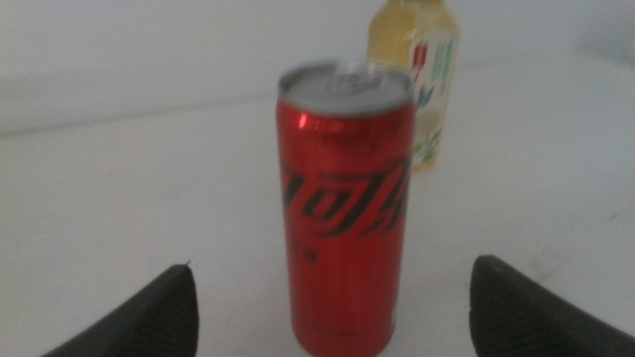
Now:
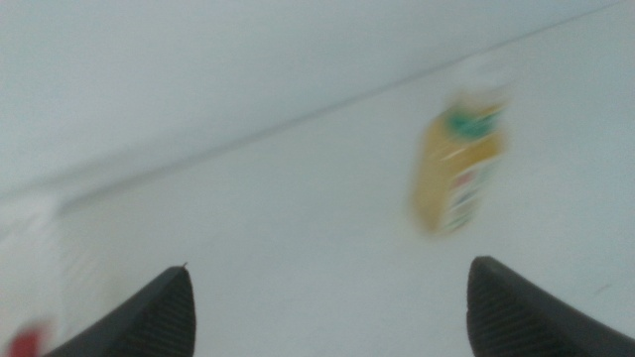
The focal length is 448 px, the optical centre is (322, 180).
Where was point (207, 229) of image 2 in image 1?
[97, 169]
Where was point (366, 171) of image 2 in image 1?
hidden
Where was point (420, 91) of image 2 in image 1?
hidden
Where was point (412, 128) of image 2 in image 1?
hidden
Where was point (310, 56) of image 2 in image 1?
[254, 17]
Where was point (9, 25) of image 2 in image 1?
out of view
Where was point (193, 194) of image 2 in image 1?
[91, 143]
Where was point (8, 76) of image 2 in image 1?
out of view
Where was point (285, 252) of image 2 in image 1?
[193, 190]
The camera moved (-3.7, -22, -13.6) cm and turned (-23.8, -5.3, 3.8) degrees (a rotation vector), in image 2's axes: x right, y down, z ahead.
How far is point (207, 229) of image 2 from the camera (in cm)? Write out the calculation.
Same point in image 1: (97, 169)
Lens distortion: small
Without the rotation = (97, 169) rotated by (23.8, 5.3, -3.8) degrees = (122, -11)
Shift in y = -11 - 229 = -240 px
Pixels from centre = -11 - 180 = -191 px
Depth = (focal length * move down - pixels from centre * move ahead) / shift = (448 * (-22) - (-191) * (-13.6)) / (-240) = (-9856 - 2597.6) / (-240) = -12453.6 / (-240) = 51.9 cm
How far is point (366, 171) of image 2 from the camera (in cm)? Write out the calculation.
Same point in image 1: hidden, so can't triangulate
Estimated depth ~ 54.2 cm
